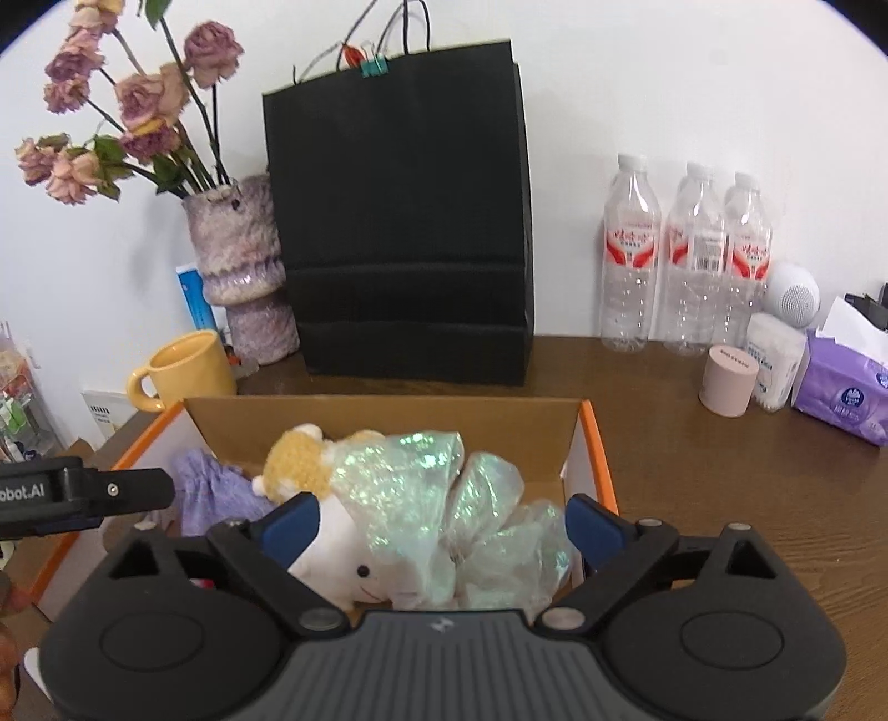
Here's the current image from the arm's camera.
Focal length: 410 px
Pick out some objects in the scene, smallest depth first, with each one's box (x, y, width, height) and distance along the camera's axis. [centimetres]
1. iridescent plastic bag: [457, 500, 115, 121]; 18.6 cm
2. white plush toy: [253, 424, 135, 187]; 20.4 cm
3. iridescent plastic bag: [331, 431, 134, 179]; 20.7 cm
4. iridescent plastic bag: [442, 453, 82, 109]; 21.7 cm
5. yellow plush toy: [253, 424, 131, 81]; 25.9 cm
6. purple cloth: [173, 449, 103, 87]; 27.1 cm
7. open cardboard box: [37, 395, 580, 225]; 28.0 cm
8. clear plastic bottle: [712, 172, 61, 176]; 33.0 cm
9. black paper bag: [264, 42, 269, 342]; 33.3 cm
10. clear plastic bottle: [659, 163, 67, 193]; 35.2 cm
11. clear plastic bottle: [600, 154, 62, 198]; 36.4 cm
12. yellow mug: [127, 330, 109, 82]; 38.1 cm
13. flower vase: [183, 174, 116, 191]; 39.7 cm

